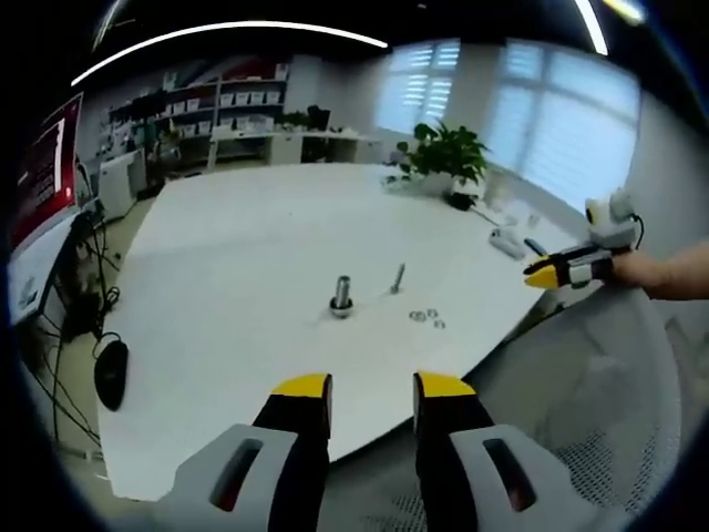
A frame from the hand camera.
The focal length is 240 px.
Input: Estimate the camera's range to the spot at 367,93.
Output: 376 cm
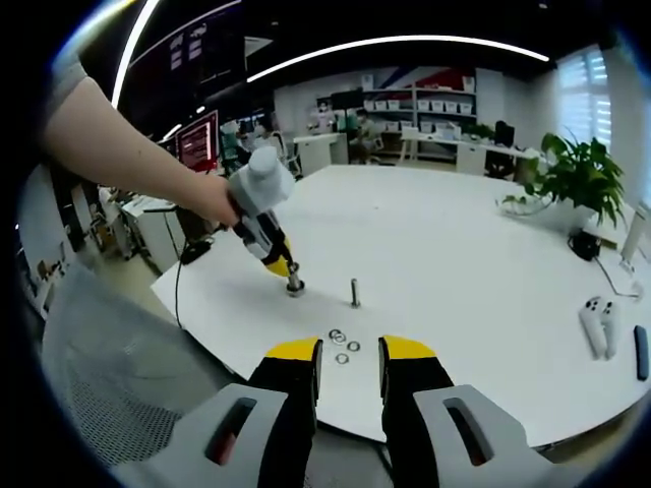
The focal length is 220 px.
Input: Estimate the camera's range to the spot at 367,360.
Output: 26 cm
